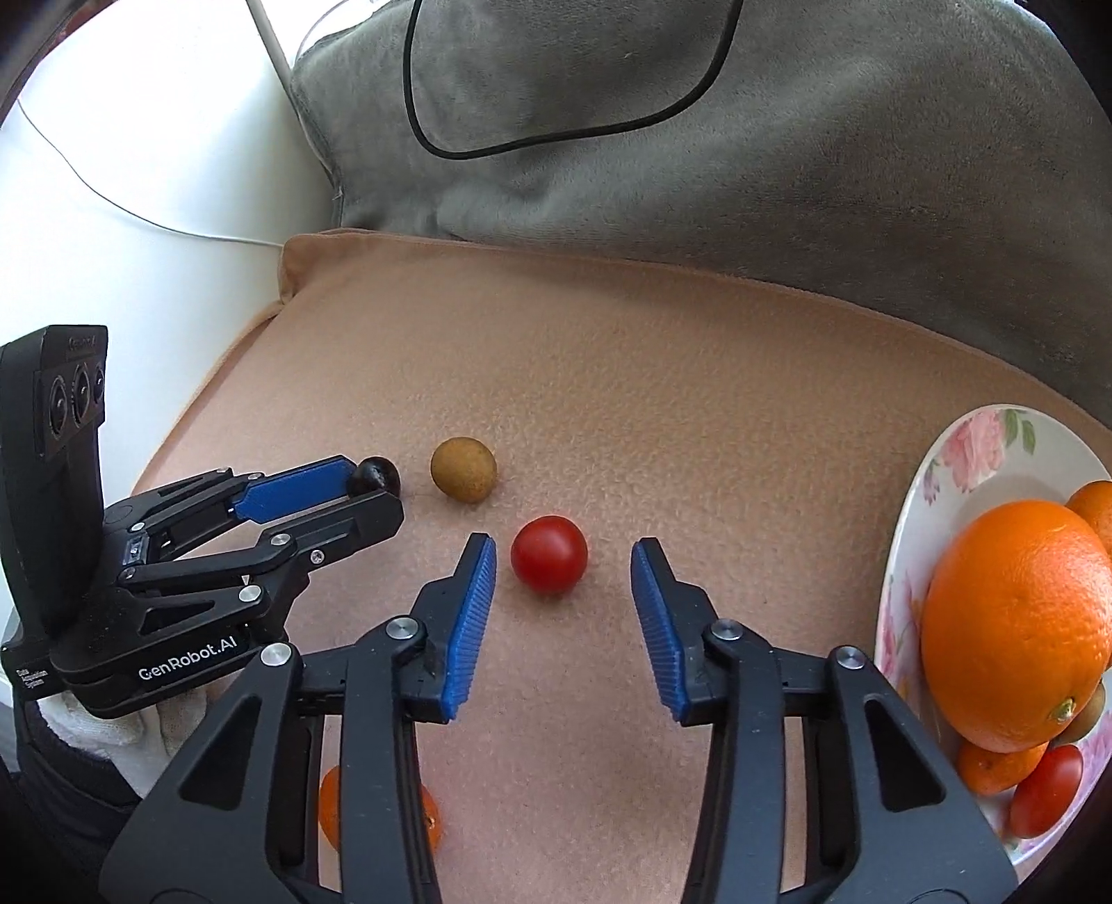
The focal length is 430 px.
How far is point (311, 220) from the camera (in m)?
0.310
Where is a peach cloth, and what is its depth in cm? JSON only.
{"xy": [755, 425], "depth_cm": 15.7}
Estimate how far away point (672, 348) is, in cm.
18.7
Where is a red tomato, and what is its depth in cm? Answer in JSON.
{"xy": [550, 547], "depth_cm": 13.0}
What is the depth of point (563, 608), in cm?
13.7
